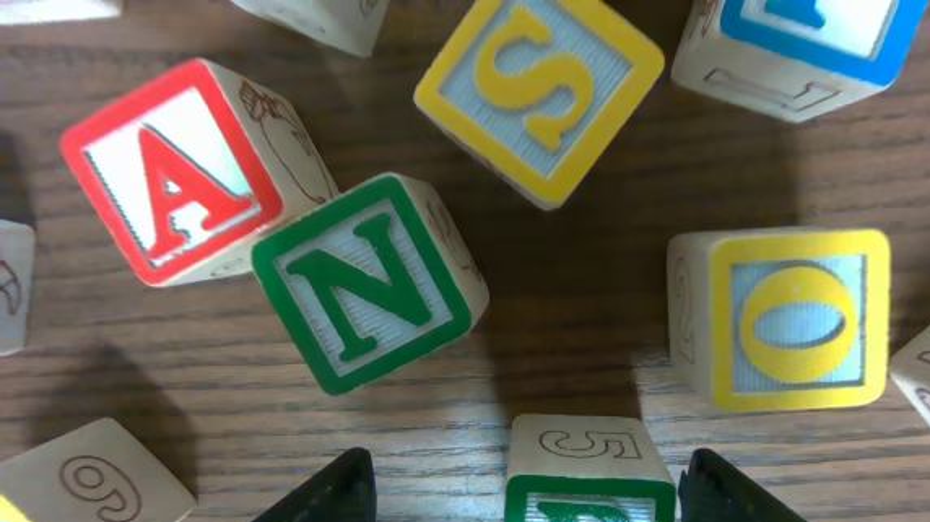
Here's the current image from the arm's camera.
For a person standing opposite the camera and facing it, which side of the yellow block seen at (797,269) is the pale block seen at (200,171) on from their point of view, right or left?
A) right B) left
A) right
Suppose someone at the camera is told the green block seen at (363,291) is leftward of the pale block seen at (200,171). Were they told the truth?
A) no B) yes
A) no
If the image were displayed upside down on a monitor, which of the pale block seen at (200,171) or the green block seen at (363,291) would a viewer see further down the screen?
A) the green block B) the pale block
B) the pale block
In a pixel editor, which arrow, left or right, would you hold to drag a marker placed on the yellow block seen at (797,269) over to the green block seen at (363,291)?
A) left B) right
A) left
